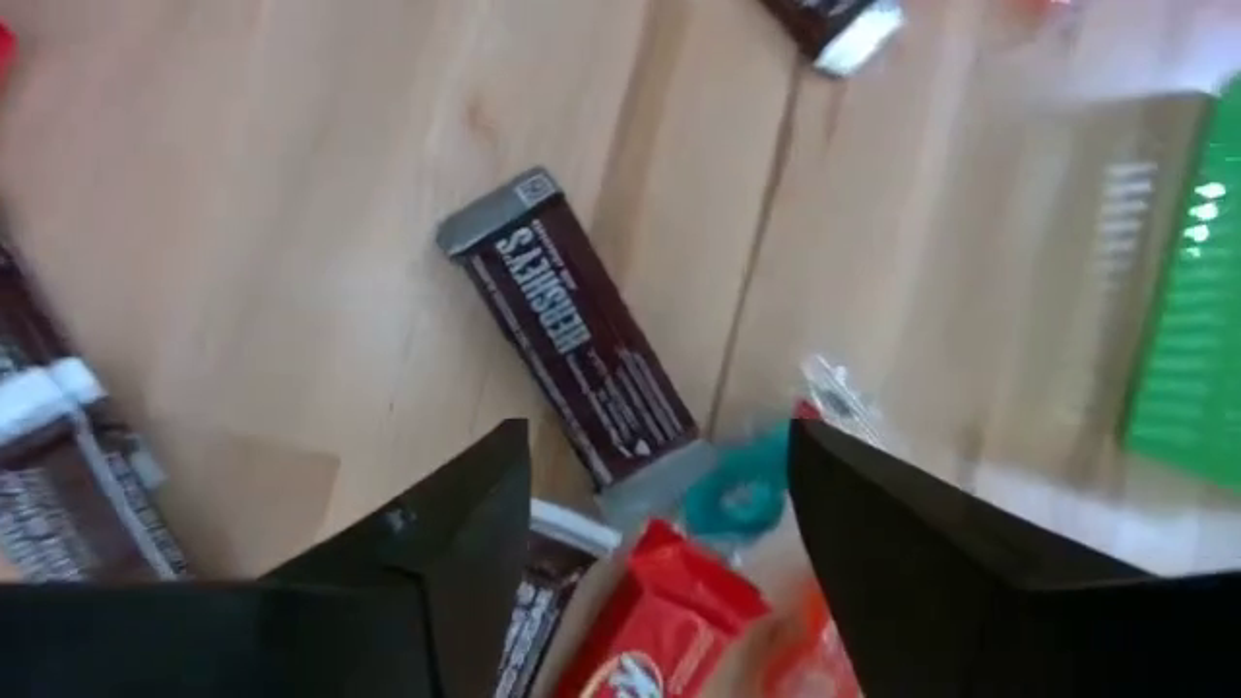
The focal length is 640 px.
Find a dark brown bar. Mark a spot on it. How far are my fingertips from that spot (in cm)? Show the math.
Where the fingertips would meet: pixel (679, 454), depth ≈ 10.9 cm
Dark brown bar: pixel (572, 353), depth ≈ 15.3 cm
Ahead = object depth - fingertip depth = 15.3 - 10.9 = 4.4 cm
Right of the fingertips ≈ -2.1 cm
Down from the fingertips ≈ -1.7 cm
Straight-line distance = √(ahead² + right² + down²) = √(4.4² + (-2.1)² + (-1.7)²) = 5.2 cm
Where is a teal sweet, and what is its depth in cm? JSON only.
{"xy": [747, 483], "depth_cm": 16.4}
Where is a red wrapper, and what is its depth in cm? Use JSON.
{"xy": [660, 605], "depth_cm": 15.4}
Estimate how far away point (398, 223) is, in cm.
15.0
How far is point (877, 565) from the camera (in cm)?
7.9
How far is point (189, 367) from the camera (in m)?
0.140
